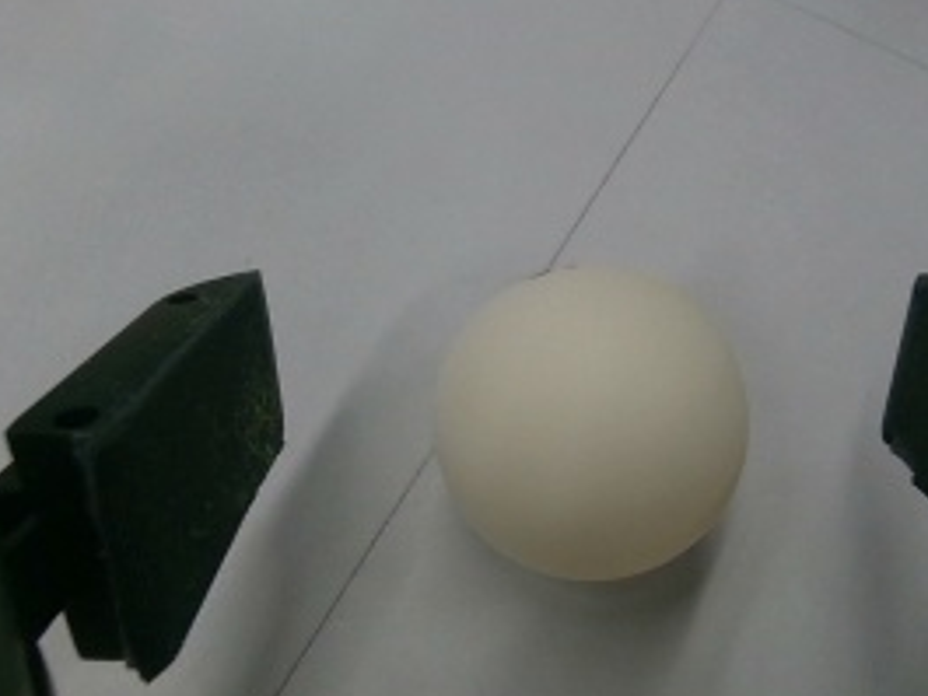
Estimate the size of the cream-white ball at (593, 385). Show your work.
Physical size: about 3.7 cm
Edges: (593, 267), (593, 578)
Size in pixels = 578 - 267 = 311 px
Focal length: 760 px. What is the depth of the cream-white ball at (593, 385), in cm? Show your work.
Depth = focal length * physical size / size in pixels = 760 * 3.7 / 311 = 9.0 cm
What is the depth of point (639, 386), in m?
0.084
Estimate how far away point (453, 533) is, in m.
0.111
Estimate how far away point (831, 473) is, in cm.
12.0
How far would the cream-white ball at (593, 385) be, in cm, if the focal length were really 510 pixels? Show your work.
Depth = focal length * physical size / size in pixels = 510 * 3.7 / 311 = 6.1 cm
